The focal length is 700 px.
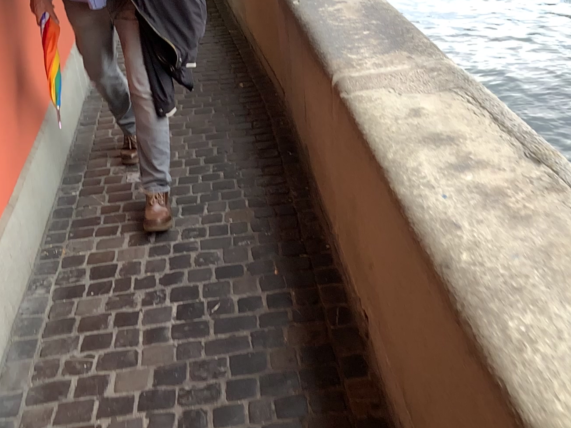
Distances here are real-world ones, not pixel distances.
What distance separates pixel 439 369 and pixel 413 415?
1.13 feet

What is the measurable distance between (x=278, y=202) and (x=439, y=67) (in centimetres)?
95

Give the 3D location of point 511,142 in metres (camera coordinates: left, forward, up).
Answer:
(-0.54, 1.67, 0.17)

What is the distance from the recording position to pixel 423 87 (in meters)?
2.04

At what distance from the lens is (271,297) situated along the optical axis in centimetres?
230

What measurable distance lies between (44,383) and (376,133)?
1.18 m

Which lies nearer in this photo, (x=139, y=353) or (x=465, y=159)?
(x=465, y=159)

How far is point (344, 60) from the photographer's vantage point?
90.0 inches

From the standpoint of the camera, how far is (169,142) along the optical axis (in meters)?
2.89

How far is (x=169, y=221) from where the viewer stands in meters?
2.77

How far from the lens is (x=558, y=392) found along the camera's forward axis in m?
0.98

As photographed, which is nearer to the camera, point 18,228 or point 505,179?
point 505,179

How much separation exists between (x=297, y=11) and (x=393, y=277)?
1636 millimetres

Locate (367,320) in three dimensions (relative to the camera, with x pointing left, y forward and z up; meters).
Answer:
(-0.24, 2.04, -0.31)

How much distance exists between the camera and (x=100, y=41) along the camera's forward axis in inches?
112

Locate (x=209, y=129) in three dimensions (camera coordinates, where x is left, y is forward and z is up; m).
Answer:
(0.39, 3.59, 0.43)

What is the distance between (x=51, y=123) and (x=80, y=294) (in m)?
1.07

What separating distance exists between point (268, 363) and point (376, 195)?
63 centimetres

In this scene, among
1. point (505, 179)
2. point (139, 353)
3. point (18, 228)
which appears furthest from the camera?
point (18, 228)

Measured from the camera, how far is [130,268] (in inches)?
98.9

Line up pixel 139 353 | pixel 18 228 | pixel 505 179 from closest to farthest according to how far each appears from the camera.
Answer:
pixel 505 179 < pixel 139 353 < pixel 18 228

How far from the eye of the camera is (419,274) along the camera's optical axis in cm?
138
